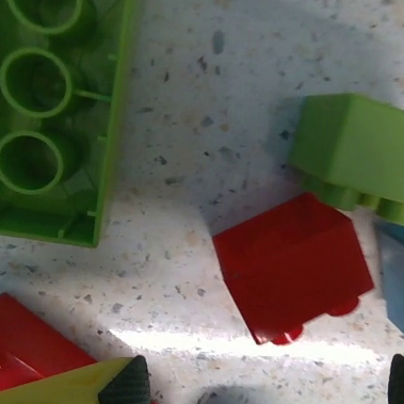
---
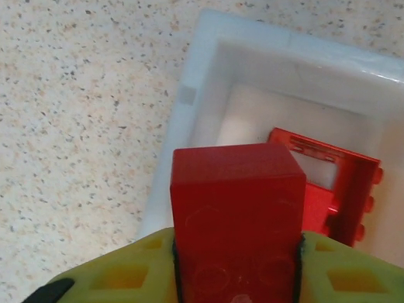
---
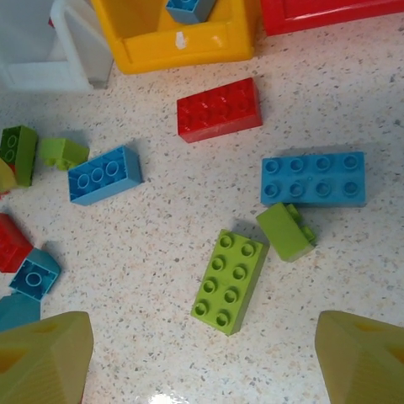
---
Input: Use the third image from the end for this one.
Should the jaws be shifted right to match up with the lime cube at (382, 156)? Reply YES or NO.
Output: YES
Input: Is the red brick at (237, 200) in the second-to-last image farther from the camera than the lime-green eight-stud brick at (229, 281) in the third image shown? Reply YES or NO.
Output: NO
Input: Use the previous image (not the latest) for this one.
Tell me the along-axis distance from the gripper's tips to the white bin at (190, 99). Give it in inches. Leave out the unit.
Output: 1.7
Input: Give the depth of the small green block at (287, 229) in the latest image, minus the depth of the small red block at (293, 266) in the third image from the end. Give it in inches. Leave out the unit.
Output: 4.1
